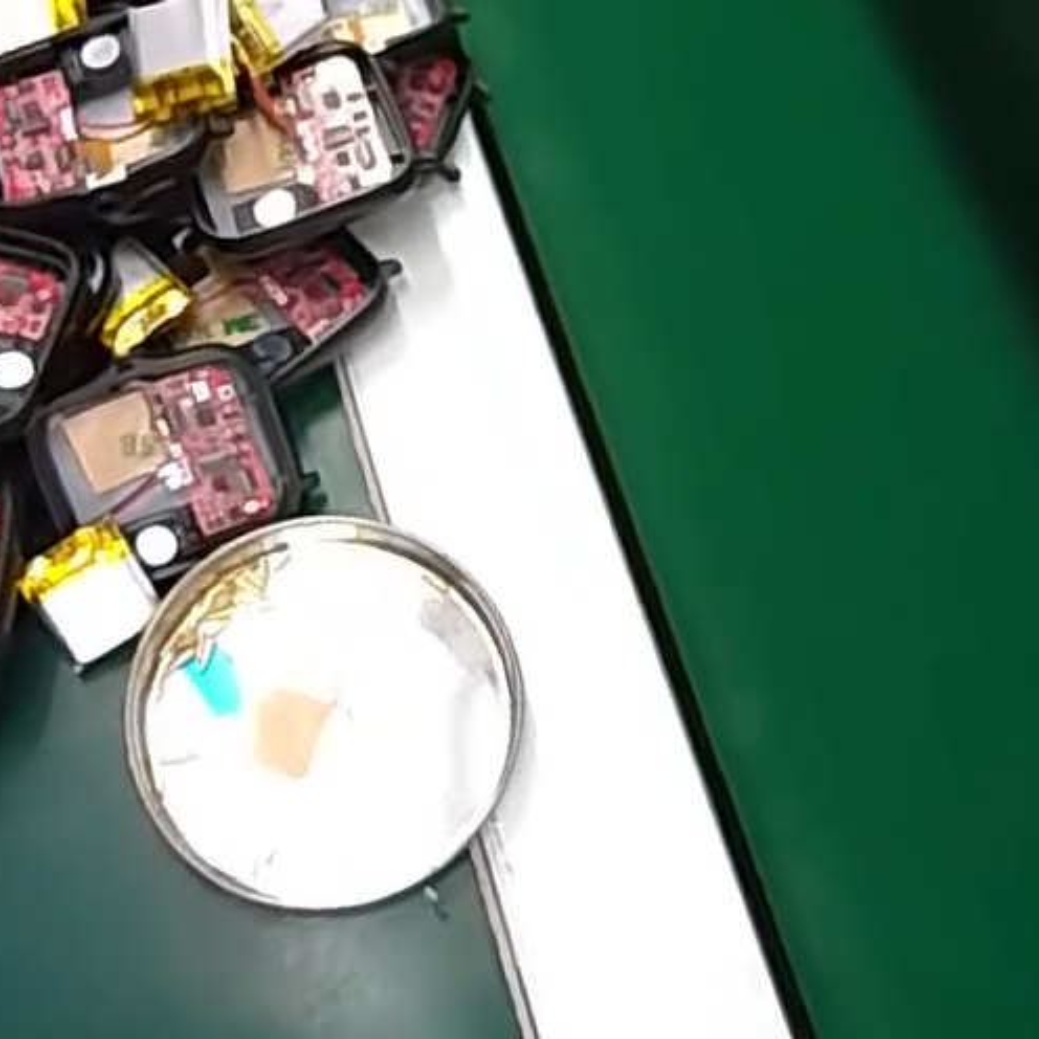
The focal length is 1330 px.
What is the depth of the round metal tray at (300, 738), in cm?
23.5
